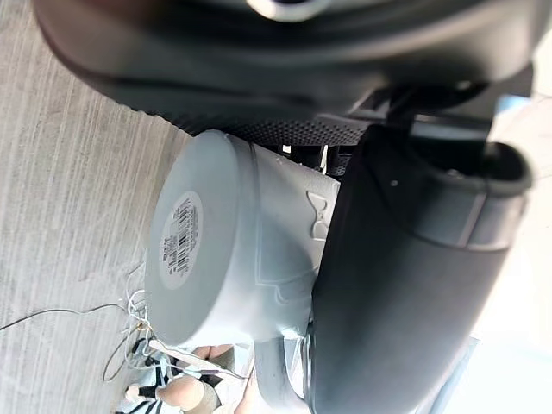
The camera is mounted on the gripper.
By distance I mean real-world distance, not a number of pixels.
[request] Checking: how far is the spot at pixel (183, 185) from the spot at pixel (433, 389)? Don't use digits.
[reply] nine centimetres
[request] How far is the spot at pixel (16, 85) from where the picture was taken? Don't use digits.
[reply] sixty-three centimetres
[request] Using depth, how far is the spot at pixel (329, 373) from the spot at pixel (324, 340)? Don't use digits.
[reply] one centimetre
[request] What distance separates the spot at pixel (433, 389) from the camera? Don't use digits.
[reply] six centimetres
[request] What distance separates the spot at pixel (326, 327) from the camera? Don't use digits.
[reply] seven centimetres
